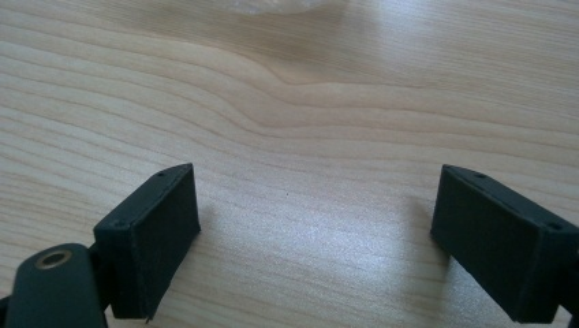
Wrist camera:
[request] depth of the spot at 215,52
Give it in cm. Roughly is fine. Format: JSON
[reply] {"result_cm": 14}
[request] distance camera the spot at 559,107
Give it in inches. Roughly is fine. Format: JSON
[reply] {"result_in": 5}
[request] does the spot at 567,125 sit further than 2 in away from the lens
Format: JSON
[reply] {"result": true}
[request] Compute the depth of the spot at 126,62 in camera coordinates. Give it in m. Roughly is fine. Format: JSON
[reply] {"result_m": 0.14}
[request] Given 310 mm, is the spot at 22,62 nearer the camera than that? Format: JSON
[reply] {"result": true}
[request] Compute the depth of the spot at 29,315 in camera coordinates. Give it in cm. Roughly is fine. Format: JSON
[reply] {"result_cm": 4}
